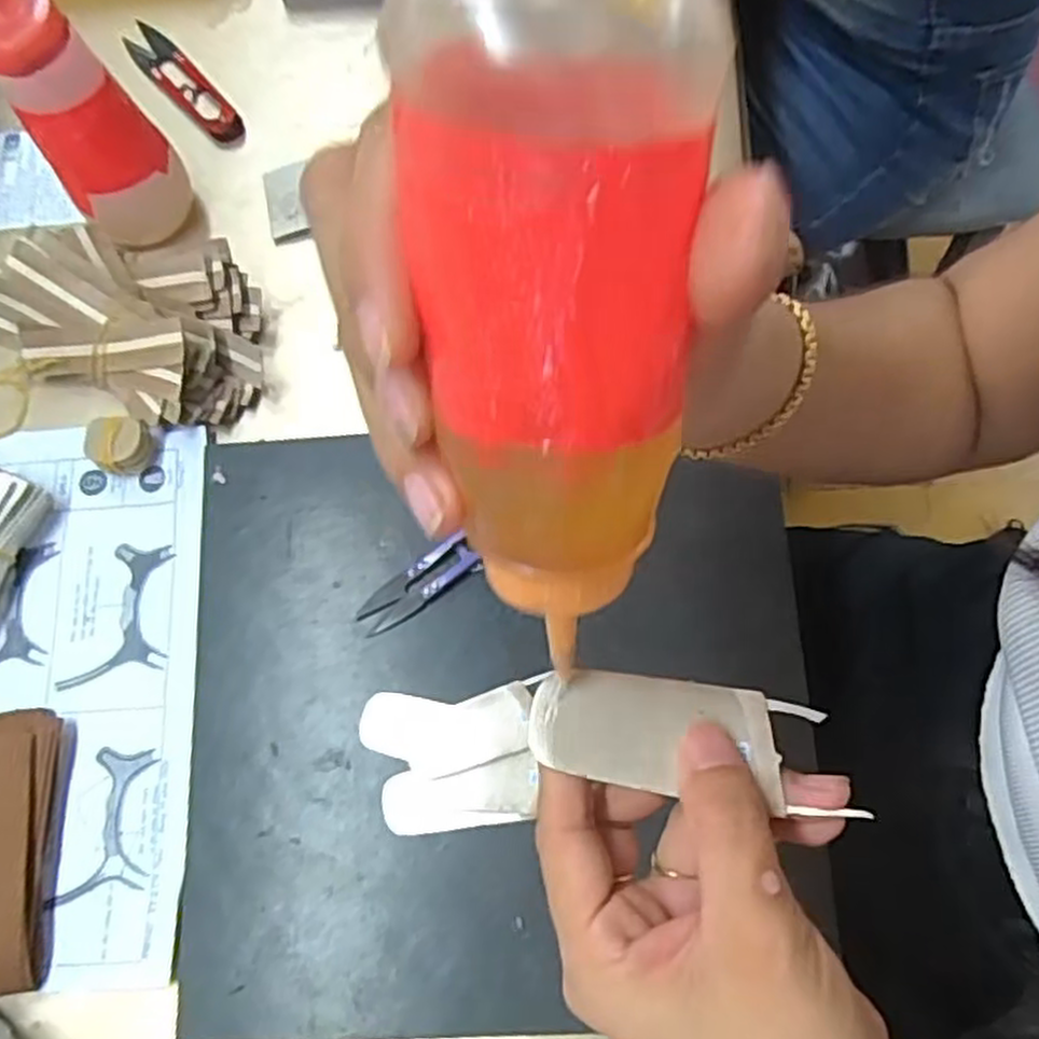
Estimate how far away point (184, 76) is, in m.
0.525
